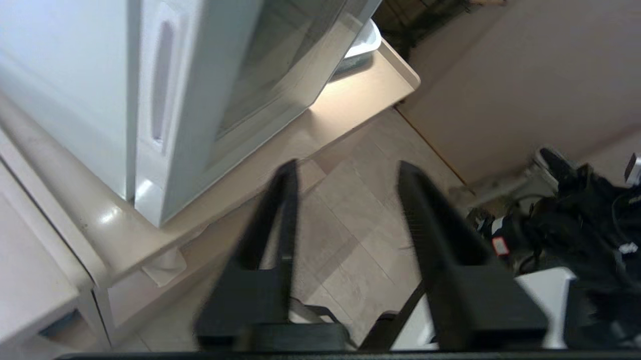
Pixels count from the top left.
point (83, 57) z distance from camera	24.1 centimeters.
distance camera to point (303, 139)	62.5 centimeters.
front-most of point (331, 51), point (469, 95)	Point (331, 51).
more remote of point (355, 187) and point (86, 274)	Point (355, 187).
lens-to-point (596, 83) distance	164.2 centimeters.
spatial distance point (83, 57) to point (355, 187)	166.2 centimeters.
3D dist point (596, 83) to point (303, 139)	179.3 centimeters.
